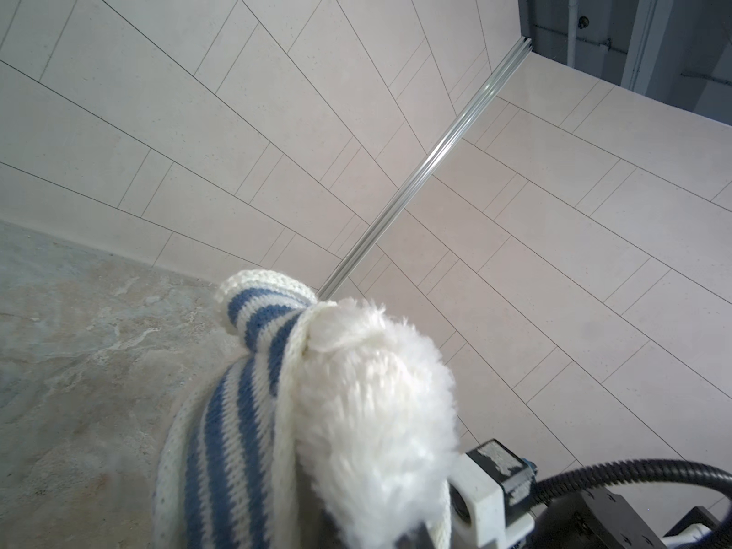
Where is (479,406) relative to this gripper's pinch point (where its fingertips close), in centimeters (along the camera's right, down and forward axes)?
(26.4, 23.2, 60.3)

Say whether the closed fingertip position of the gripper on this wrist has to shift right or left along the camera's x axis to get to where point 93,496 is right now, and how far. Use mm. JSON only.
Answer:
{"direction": "left", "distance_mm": 268}

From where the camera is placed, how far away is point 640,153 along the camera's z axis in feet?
2.196

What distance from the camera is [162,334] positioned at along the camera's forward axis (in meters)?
0.508

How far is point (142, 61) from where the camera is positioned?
474 mm

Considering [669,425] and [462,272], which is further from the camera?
[462,272]

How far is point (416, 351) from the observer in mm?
79

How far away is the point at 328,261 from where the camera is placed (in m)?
0.945

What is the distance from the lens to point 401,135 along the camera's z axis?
82.0 cm

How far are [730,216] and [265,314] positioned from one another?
0.857 metres

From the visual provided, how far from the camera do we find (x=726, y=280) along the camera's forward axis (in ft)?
1.792

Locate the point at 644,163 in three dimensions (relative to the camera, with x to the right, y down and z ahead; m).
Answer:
(0.595, -0.219, 0.661)

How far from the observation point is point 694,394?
0.526m

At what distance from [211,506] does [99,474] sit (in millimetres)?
363

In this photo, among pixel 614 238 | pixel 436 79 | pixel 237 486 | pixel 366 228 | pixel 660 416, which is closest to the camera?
pixel 237 486

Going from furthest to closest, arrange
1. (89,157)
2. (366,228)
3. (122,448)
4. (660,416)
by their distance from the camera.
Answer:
(366,228) → (660,416) → (89,157) → (122,448)

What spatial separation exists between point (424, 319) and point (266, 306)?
2.459 ft

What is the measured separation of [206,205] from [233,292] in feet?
2.038

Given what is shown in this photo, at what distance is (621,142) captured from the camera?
27.34 inches

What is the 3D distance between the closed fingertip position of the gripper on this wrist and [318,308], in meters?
0.049

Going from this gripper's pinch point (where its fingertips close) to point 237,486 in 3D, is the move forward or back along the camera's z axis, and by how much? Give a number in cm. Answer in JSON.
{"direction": "back", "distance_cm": 1.7}

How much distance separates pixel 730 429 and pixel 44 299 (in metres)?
1.067

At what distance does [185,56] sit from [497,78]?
0.763 m

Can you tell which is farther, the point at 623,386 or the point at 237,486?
the point at 623,386

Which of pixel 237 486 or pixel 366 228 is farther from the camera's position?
pixel 366 228

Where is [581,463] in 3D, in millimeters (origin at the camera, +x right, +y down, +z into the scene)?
(421, 345, 574)

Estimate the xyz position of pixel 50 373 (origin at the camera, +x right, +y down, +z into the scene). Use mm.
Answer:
(-363, 107, 351)
